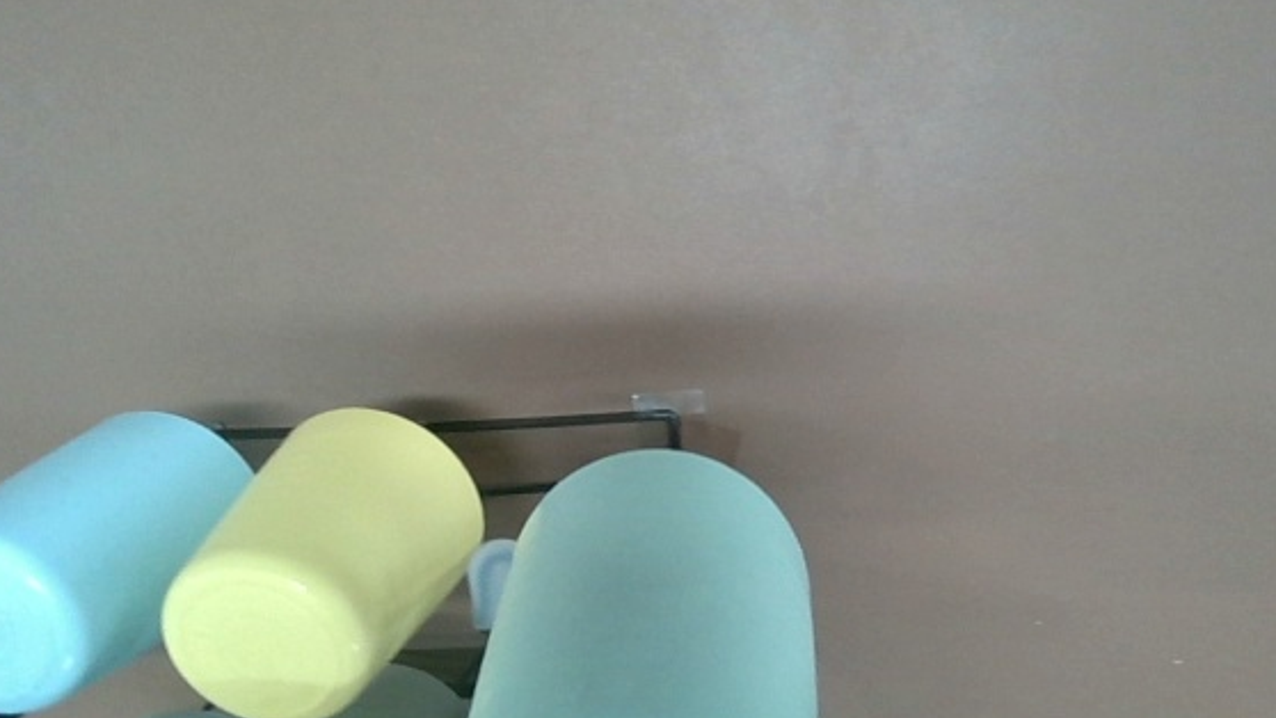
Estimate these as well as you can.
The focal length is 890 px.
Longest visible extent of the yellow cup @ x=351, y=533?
10.1 centimetres

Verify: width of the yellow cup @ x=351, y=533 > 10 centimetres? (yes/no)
no

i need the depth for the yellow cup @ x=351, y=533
24.9 centimetres

